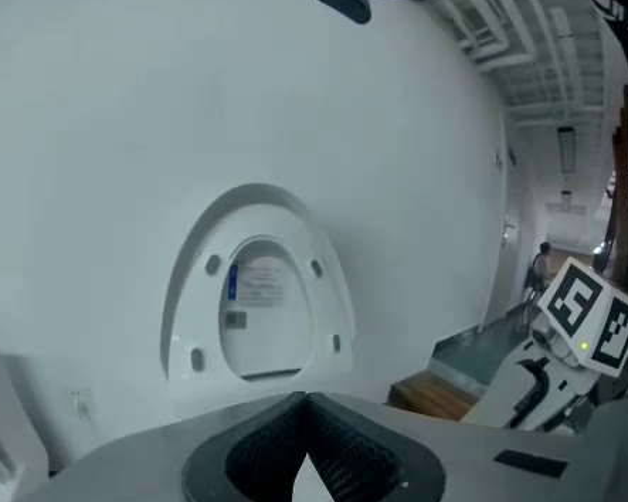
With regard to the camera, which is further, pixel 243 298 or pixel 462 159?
pixel 462 159

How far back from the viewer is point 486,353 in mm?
1225

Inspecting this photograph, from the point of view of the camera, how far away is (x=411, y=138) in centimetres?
85.6

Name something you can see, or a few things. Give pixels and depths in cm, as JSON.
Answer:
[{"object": "raised lid", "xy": [255, 302], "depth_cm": 46.9}]

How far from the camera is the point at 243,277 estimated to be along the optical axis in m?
0.464

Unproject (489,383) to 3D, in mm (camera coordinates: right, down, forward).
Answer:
(1006, 692, 870)

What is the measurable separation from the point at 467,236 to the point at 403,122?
0.812 metres

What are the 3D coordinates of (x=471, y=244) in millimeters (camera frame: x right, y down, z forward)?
(1031, -72, 1259)

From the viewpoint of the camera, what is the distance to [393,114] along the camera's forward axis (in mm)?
794

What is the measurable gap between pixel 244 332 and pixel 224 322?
5.2cm

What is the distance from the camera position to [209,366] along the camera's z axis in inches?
12.48

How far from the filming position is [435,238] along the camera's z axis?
3.278 feet

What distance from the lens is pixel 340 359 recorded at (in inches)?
17.71

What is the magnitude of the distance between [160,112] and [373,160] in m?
0.662

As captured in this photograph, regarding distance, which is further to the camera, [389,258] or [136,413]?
[389,258]

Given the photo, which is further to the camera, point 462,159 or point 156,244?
point 462,159

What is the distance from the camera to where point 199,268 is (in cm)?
37.4

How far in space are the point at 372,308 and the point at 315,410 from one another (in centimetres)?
77.4
